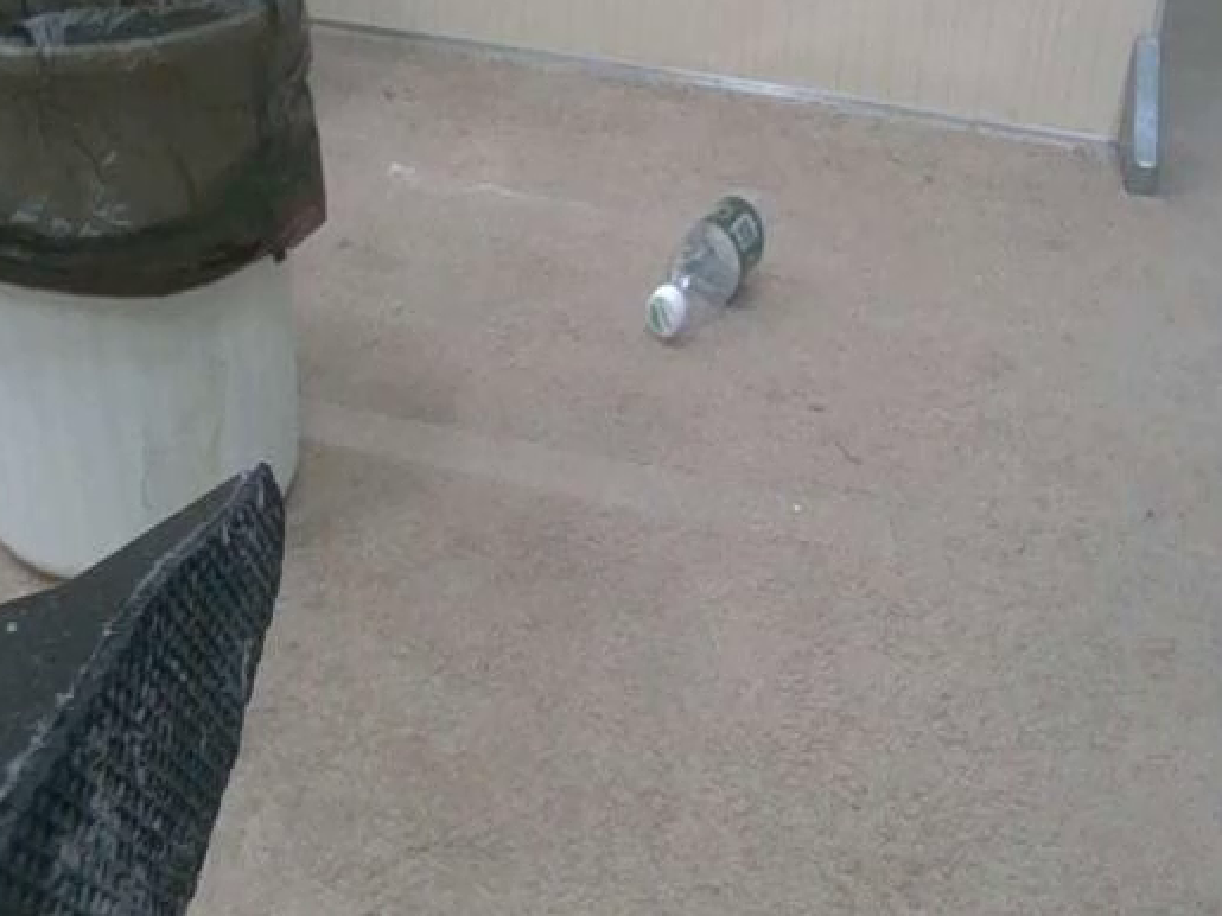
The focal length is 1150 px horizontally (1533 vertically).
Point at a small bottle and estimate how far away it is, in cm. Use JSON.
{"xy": [720, 247], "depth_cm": 99.1}
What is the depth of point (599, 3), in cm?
151.0
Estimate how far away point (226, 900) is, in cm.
50.3
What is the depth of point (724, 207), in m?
1.01
